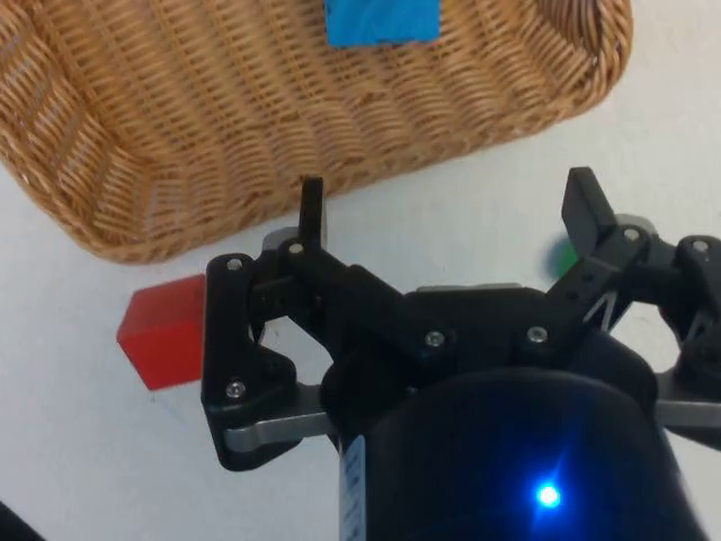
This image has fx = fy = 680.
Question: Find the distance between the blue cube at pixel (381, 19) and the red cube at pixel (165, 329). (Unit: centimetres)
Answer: ~22.2 centimeters.

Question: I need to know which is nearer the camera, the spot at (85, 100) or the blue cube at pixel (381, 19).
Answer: The blue cube at pixel (381, 19).

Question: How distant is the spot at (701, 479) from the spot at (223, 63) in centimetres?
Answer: ~51.0 centimeters.

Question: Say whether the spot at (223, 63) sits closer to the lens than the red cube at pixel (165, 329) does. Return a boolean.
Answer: True

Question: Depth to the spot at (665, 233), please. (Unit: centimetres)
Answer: ~44.4 centimeters.

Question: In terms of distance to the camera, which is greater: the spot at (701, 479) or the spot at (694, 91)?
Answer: The spot at (701, 479).

